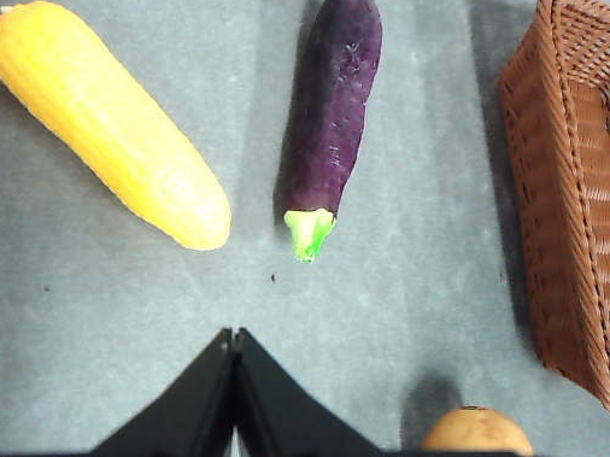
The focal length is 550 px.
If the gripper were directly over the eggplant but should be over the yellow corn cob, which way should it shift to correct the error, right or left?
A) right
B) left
B
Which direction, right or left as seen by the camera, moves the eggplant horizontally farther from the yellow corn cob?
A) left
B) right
B
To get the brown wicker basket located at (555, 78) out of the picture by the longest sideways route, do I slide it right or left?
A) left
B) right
A
